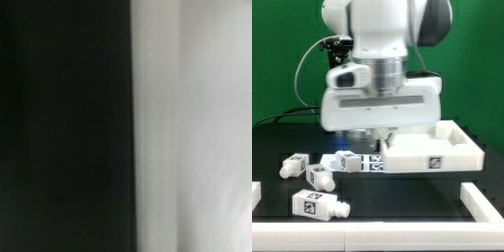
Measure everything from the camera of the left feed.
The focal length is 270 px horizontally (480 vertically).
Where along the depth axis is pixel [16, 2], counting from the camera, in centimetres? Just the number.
14.4
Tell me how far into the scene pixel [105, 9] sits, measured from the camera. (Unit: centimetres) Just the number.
14.7
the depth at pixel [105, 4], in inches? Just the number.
5.8
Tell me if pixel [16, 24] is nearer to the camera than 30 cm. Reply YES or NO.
YES
